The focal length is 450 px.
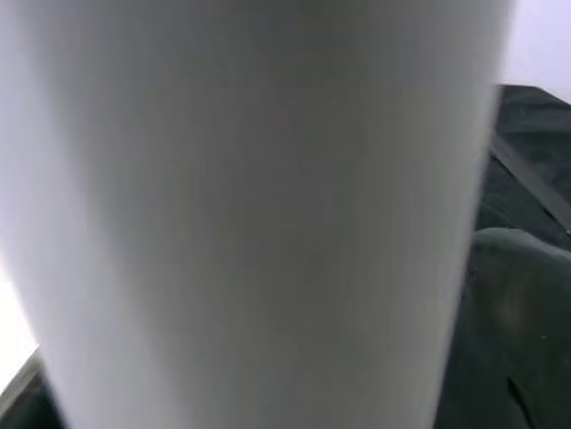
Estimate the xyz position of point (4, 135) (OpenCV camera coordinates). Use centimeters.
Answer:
(-4.1, -1.2, 6.6)

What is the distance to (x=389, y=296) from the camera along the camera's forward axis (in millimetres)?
73

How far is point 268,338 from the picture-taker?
5.9 centimetres

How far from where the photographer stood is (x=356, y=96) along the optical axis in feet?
0.199

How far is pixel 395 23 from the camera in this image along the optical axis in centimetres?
7.7

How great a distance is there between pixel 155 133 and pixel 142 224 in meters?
0.011

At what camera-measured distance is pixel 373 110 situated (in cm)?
6.6

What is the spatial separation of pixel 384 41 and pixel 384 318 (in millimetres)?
44

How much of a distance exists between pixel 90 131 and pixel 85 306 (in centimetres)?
2.3

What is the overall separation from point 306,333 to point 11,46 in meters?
0.053

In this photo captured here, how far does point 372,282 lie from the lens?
69mm

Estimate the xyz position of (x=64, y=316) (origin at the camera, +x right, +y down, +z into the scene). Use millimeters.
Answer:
(-30, 14, 62)

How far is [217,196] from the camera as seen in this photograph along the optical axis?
0.176 ft

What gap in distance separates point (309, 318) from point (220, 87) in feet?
0.105

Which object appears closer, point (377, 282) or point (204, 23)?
point (204, 23)

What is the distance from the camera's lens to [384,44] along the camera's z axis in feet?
0.231

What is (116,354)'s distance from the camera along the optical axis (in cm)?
6.0

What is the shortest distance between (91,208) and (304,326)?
3.1cm

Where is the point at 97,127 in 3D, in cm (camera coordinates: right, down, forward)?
(-2.2, -1.0, 5.3)
